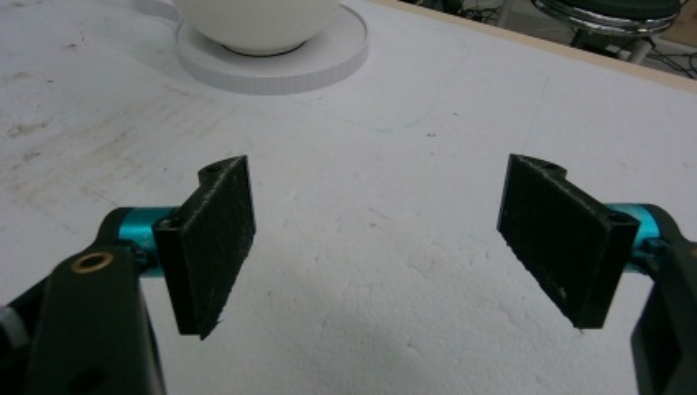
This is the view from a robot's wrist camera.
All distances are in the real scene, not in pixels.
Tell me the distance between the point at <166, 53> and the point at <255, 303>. 9.9 inches
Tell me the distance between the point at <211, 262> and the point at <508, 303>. 5.5 inches
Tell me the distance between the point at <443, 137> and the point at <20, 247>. 9.6 inches
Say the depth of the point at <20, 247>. 6.9 inches
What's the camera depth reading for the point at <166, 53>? 12.0 inches
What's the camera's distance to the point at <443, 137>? 9.6 inches
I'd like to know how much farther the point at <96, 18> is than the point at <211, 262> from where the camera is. 10.3 inches
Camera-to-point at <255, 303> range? 6.3 inches
